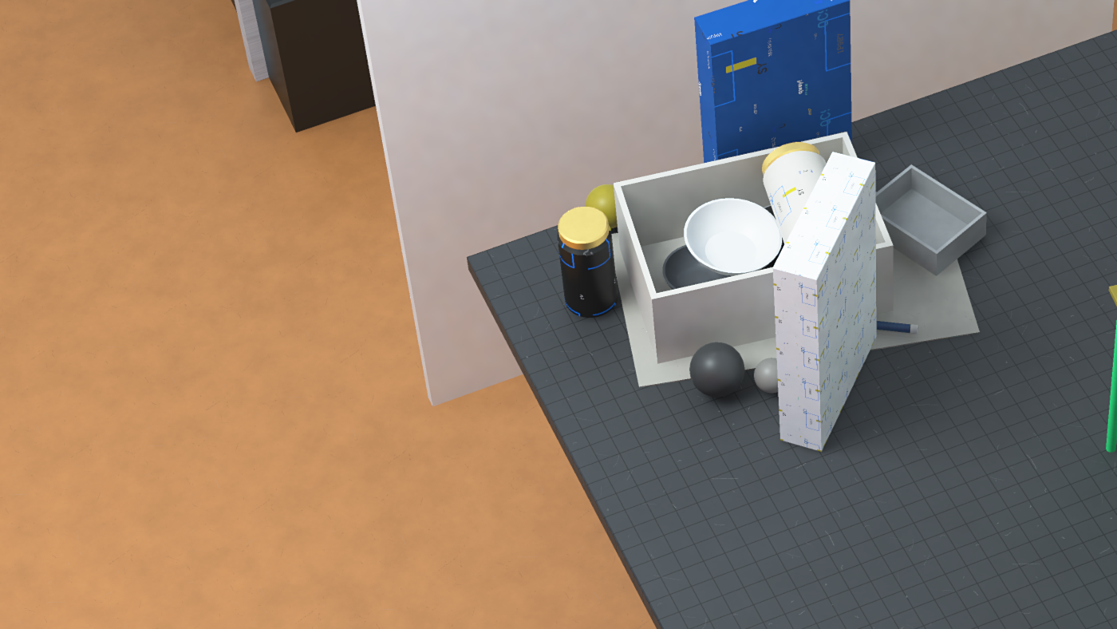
Input: From where this photo was taken, how far away is the jar at (x=587, y=262)? Answer in a sentence.
Output: From where the picture was taken, the jar at (x=587, y=262) is about 12.2 feet away.
Input: 7 feet — is the box at (x=773, y=74) closer than that to the camera? Write 1 for yes and 0 for no.
Output: 0
Input: does the camera sit more than 5 feet from the point at (x=819, y=440)
Write 1 for yes and 0 for no.
Output: 1
Input: Tell me how much more distant the point at (x=444, y=343) is than the bowl at (x=732, y=236). Answer in a sentence.
Output: Measured from the camera, the point at (x=444, y=343) sits behind the bowl at (x=732, y=236) by 2.3 feet.
Input: What's the distance to the ball at (x=767, y=375) from the camera position? Answer in a sentence.
Output: The ball at (x=767, y=375) sits 12.0 feet from the camera.
Input: what's the gap in depth from the point at (x=697, y=558) to the point at (x=582, y=190)
Answer in a sentence.
Output: Along the depth axis, the point at (x=582, y=190) lies beyond the point at (x=697, y=558) by 2.6 feet.
Input: Between the jar at (x=587, y=262) and the point at (x=444, y=343), how far is it? Answer in a sentence.
Output: Measured in 3D, the distance from the point at (x=444, y=343) to the jar at (x=587, y=262) is 2.6 feet.
Input: Camera distance of the point at (x=684, y=234)? Answer in a sentence.
Output: Relative to the camera, the point at (x=684, y=234) sits at a depth of 12.2 feet.
